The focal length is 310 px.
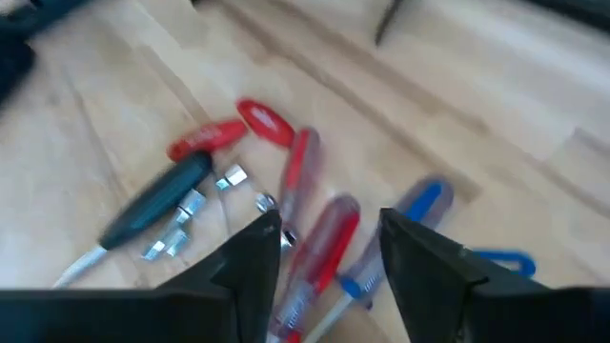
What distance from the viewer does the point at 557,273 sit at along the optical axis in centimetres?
20.1

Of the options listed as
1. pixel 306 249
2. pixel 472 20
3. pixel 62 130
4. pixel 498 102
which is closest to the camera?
pixel 306 249

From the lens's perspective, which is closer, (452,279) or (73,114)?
(452,279)

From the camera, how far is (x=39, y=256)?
0.933ft

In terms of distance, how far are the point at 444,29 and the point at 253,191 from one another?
0.805 feet

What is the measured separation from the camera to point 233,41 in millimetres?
356

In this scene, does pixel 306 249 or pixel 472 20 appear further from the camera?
pixel 472 20

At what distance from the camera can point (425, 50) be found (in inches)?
11.68

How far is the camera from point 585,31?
0.891 ft

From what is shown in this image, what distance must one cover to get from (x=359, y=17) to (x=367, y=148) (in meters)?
0.161

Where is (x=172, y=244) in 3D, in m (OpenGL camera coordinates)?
(-0.112, -0.060, -0.256)

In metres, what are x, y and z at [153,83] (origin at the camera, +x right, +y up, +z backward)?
(-0.176, 0.102, -0.353)

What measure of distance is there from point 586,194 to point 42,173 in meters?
0.496

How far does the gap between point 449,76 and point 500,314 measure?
0.270m

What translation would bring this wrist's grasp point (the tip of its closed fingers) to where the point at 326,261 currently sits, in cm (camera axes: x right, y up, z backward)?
(0.3, -4.4, -10.6)

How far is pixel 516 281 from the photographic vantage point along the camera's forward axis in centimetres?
6.1

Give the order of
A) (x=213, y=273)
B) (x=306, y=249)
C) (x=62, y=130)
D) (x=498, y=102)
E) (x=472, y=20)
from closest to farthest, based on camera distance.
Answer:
(x=213, y=273) < (x=306, y=249) < (x=498, y=102) < (x=472, y=20) < (x=62, y=130)

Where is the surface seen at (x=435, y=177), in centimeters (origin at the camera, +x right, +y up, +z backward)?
(10.1, -0.4, -24.3)

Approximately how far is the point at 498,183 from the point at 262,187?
0.188m

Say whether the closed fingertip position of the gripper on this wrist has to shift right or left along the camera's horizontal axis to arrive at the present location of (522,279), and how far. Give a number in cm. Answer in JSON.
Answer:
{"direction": "right", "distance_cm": 3.3}

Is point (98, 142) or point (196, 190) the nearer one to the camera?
point (196, 190)

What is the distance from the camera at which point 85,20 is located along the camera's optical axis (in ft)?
1.438

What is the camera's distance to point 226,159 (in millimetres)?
289

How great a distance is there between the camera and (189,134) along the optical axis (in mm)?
305

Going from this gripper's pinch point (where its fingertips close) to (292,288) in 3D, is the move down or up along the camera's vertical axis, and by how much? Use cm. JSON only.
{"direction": "down", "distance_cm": 6.3}

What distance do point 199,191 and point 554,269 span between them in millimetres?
274

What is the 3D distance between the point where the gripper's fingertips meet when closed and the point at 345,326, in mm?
136
